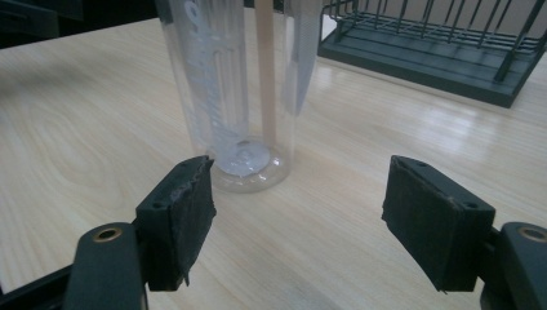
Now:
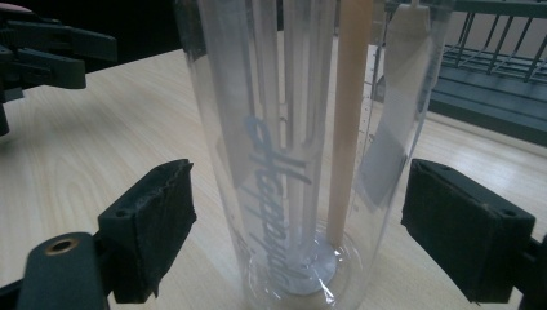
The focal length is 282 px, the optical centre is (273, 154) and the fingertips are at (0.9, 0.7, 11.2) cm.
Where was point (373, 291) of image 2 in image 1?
[295, 172]
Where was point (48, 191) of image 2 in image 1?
[26, 127]
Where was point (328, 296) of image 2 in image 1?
[261, 176]
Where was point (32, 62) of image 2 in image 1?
[10, 9]
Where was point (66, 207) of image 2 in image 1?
[45, 137]
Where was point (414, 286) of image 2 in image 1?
[326, 169]
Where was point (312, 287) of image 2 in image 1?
[249, 170]
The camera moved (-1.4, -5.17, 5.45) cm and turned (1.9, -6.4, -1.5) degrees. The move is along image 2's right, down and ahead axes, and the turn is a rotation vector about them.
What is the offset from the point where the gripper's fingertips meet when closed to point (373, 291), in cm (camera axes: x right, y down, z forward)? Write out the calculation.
Same point in image 1: (295, 172)
Lens distortion: small
Corrected for the turn = (295, 172) rotated by (-1.9, 6.4, 1.5) degrees = (327, 183)
Shift in y = 183 - 291 = -108 px
Pixels from centre = 183 - 154 = 29 px
Depth = (focal length * move down - pixels from centre * move ahead) / shift = (282 * (-5.17) - 29 * 5.45) / (-108) = (-1457.94 - 158.05) / (-108) = -1615.99 / (-108) = 15.0 cm
Right of the camera = (x - centre x) * depth / focal length = (373 - 273) * 15.0 / 282 = 5.3 cm
Down from the camera = (y - centre y) * depth / focal length = (291 - 154) * 15.0 / 282 = 7.3 cm
Offset = (right, down, depth) - fingertips = (5.3, 7.3, 15.0) - (0.9, 0.7, 11.2) = (4.4, 6.6, 3.8) cm
Is that point where the fingertips would close? no
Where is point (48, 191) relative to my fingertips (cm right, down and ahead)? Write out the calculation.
Same point in image 1: (26, 127)
Lens distortion: small
Corrected for the turn = (26, 127) rotated by (-1.9, 6.4, 1.5) degrees = (78, 133)
Shift in y = 133 - 191 = -58 px
Pixels from centre = 133 - 154 = -21 px
Depth = (focal length * move down - pixels from centre * move ahead) / shift = (282 * (-5.17) - (-21) * 5.45) / (-58) = (-1457.94 - (-114.45)) / (-58) = -1343.49 / (-58) = 23.2 cm
Right of the camera ≈ -18.7 cm
Down from the camera ≈ 3.1 cm
Offset = (right, down, depth) - fingertips = (-18.7, 3.1, 23.2) - (0.9, 0.7, 11.2) = (-19.6, 2.4, 12.0) cm
Is that point where the fingertips would close? no
